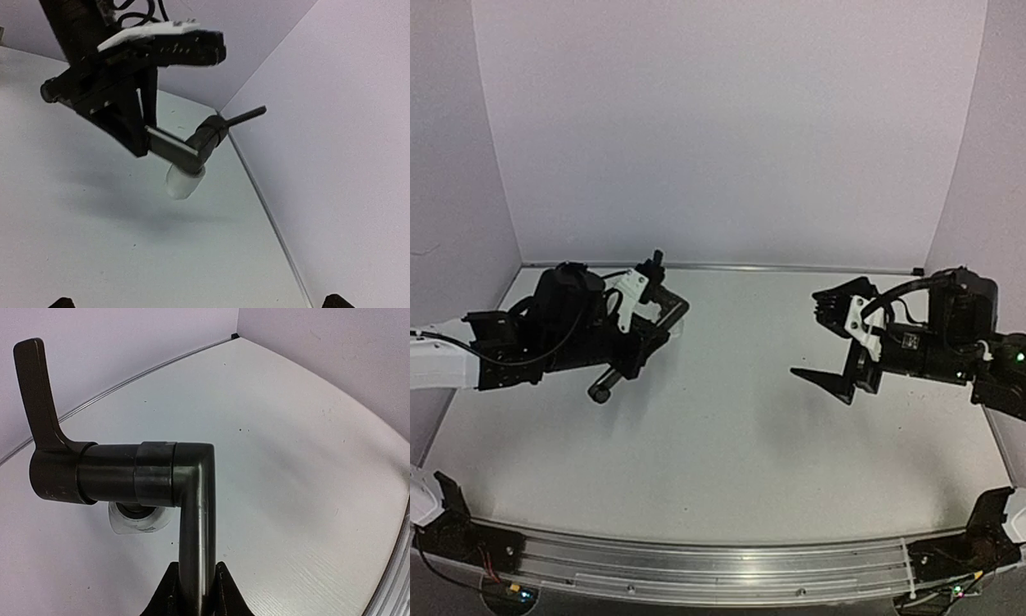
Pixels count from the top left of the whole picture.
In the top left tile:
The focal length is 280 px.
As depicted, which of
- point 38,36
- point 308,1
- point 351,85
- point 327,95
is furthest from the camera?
point 308,1

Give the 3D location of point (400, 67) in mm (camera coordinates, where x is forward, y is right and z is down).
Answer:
(555, 468, -214)

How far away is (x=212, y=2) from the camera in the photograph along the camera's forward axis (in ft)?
2.23

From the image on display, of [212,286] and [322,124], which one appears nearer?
[212,286]

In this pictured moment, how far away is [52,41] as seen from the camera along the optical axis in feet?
1.99

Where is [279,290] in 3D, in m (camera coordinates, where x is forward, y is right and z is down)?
(0.554, 0.164, 0.294)

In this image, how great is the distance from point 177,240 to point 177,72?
51.8 cm

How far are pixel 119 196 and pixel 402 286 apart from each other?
0.62 metres

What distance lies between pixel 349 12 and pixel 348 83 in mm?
229

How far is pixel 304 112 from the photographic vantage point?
0.75 m

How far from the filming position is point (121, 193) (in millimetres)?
485

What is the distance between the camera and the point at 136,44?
200 mm

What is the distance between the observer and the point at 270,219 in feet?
2.44

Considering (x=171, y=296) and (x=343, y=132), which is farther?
(x=343, y=132)

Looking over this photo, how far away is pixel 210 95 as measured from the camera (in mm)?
931

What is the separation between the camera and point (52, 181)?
1.350ft

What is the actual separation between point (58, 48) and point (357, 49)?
774 millimetres
